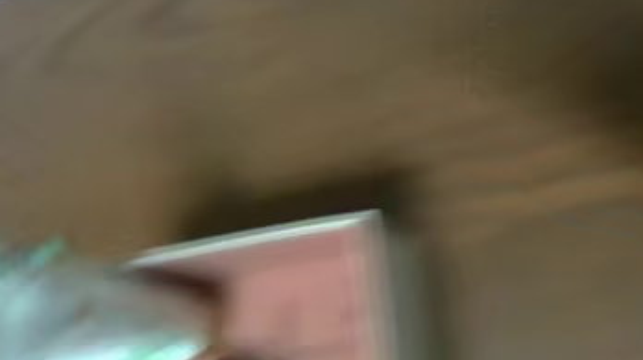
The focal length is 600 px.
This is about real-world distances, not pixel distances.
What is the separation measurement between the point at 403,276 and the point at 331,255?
58mm

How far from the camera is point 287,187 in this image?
0.43 metres

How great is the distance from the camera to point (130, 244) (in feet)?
1.56

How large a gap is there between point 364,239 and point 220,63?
0.24 m

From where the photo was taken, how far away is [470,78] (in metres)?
0.39

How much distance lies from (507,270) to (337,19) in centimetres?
22.4

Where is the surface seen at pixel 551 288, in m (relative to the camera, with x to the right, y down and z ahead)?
(0.134, 0.064, 0.335)

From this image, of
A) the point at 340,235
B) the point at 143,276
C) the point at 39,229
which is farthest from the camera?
the point at 39,229

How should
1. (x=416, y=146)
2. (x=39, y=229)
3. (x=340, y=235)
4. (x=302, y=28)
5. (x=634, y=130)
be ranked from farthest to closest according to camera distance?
(x=39, y=229), (x=302, y=28), (x=416, y=146), (x=634, y=130), (x=340, y=235)

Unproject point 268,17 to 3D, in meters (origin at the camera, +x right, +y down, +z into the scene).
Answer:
(-0.039, -0.126, 0.477)

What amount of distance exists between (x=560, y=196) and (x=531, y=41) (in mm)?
107

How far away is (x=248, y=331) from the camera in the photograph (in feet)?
1.35

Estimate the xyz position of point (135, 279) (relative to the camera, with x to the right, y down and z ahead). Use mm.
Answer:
(-107, 59, 365)

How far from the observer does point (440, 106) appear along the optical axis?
1.300 feet

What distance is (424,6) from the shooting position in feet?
1.39

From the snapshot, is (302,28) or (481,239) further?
(302,28)

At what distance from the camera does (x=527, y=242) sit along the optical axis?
34.8cm

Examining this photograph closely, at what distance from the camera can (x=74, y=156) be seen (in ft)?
1.72

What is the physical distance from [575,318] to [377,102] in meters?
0.19

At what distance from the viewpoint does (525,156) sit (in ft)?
1.19

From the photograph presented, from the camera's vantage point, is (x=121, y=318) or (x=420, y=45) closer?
(x=121, y=318)

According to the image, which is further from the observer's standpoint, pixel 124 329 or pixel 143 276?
pixel 143 276

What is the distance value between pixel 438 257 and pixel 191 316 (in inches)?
6.67
